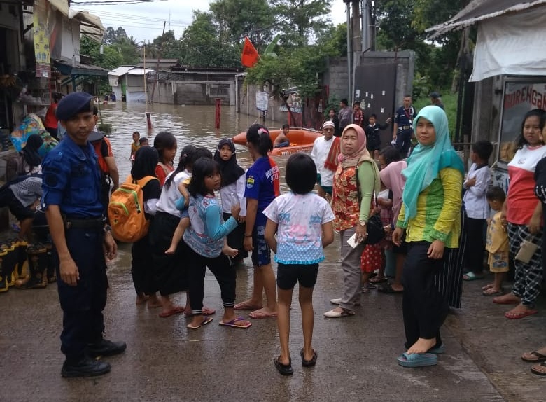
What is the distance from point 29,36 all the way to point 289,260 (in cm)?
784

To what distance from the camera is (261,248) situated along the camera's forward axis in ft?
14.1

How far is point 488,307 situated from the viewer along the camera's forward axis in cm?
457

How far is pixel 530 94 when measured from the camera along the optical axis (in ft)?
18.5

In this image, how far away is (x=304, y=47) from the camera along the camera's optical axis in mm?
21656

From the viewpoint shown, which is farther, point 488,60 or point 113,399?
point 488,60

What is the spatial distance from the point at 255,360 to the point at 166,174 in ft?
6.34

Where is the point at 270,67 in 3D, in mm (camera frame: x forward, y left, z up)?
(21797, 103, 5606)

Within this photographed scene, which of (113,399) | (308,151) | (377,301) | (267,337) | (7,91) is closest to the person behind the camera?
(113,399)

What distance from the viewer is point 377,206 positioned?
4766 millimetres

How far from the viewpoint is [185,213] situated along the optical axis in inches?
162

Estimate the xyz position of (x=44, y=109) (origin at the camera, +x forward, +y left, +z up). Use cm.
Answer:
(1009, 445, 178)

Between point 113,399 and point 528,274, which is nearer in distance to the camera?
point 113,399

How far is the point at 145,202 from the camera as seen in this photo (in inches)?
174

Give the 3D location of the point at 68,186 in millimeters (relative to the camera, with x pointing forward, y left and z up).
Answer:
(3277, 1294, 91)

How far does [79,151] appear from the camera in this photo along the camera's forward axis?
3.31 meters

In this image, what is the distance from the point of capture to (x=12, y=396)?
10.4 ft

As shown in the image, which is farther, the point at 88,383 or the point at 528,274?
the point at 528,274

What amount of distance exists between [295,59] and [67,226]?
19.1 m

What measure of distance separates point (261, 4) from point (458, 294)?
146 ft

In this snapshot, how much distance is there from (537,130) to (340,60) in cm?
1608

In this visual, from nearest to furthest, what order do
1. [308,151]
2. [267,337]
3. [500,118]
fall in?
[267,337], [500,118], [308,151]

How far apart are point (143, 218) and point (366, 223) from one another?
1843 mm
